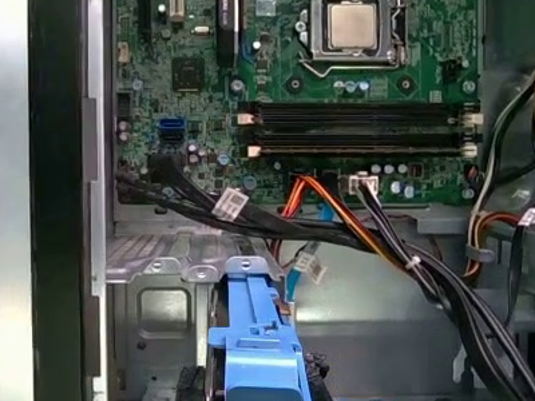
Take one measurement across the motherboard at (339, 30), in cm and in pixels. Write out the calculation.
Physical size ~ 24.4 cm
Edge pixels: (117, 30), (479, 30)
Size in pixels = 479 - 117 = 362 px
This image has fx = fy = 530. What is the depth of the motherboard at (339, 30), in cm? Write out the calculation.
Depth = focal length * physical size / size in pixels = 530 * 24.4 / 362 = 35.7 cm
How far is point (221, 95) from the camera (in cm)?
35.2
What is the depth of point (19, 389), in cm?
37.6
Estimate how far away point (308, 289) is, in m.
0.376
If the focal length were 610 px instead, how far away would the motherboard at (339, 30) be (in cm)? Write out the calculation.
Depth = focal length * physical size / size in pixels = 610 * 24.4 / 362 = 41.1 cm
